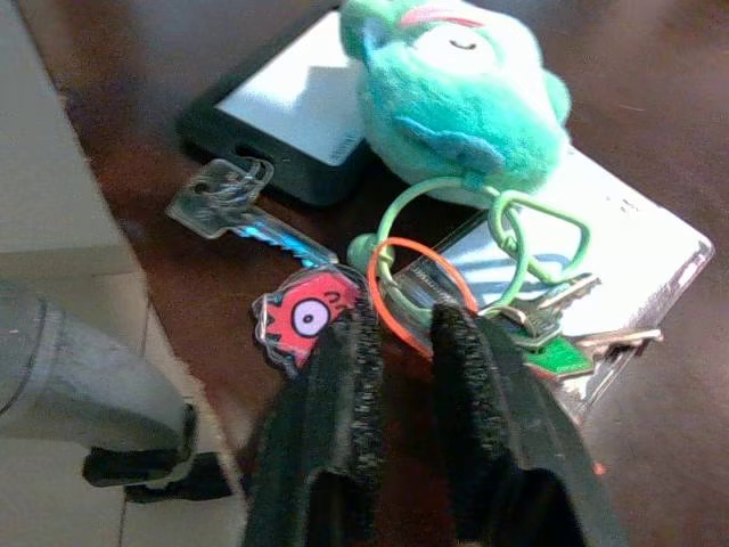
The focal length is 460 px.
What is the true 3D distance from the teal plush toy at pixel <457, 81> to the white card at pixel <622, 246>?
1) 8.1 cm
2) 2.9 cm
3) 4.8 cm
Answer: 1
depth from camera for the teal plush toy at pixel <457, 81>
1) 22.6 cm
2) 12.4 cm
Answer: 2
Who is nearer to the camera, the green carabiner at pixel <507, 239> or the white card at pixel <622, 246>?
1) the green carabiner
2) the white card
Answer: 1
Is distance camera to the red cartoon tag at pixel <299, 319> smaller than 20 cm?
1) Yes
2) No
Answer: 1
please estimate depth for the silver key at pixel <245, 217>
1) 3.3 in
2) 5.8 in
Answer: 2
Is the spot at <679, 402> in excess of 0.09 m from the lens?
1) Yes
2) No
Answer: 1
